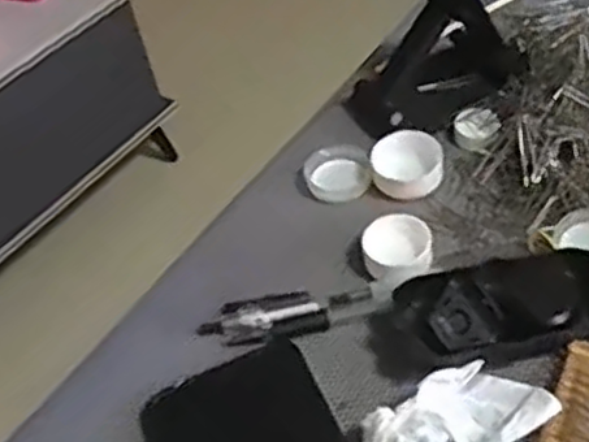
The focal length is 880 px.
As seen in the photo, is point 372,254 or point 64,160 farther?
point 64,160

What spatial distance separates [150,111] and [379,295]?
1.05 metres

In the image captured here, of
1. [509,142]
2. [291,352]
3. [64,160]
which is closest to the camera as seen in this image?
[291,352]

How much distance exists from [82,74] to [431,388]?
1051mm

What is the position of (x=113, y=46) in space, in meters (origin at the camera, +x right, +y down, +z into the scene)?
(-0.256, -0.260, 1.387)

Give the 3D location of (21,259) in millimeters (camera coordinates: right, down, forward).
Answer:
(-452, 64, 1657)

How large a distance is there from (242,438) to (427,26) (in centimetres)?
27.6

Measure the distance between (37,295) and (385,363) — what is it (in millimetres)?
1337

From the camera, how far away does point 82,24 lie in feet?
4.53

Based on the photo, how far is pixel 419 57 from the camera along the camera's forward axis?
0.57 m

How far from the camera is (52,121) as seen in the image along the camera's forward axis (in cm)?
134.3

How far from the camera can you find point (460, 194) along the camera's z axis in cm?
53.7

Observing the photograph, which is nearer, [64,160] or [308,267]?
[308,267]

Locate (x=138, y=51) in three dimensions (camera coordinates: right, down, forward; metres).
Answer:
(-0.227, -0.260, 1.423)

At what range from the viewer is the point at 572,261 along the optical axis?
45.5 centimetres

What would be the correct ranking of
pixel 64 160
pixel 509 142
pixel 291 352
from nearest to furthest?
1. pixel 291 352
2. pixel 509 142
3. pixel 64 160

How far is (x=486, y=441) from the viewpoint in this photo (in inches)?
15.83

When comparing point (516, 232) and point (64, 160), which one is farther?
point (64, 160)

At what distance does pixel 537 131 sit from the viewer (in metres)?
0.50

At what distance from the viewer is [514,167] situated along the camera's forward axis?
1.718 ft

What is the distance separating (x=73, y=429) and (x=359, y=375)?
0.14 meters

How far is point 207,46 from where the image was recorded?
2120mm

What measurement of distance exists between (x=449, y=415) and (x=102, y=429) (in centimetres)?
17.2
